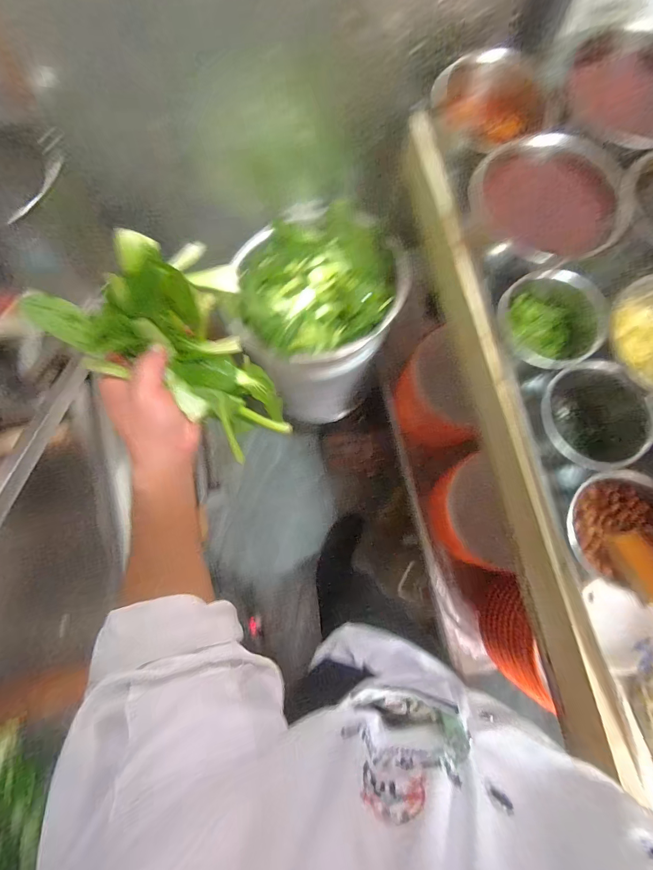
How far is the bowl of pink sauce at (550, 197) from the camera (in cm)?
42.6
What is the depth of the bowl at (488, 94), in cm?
47.0
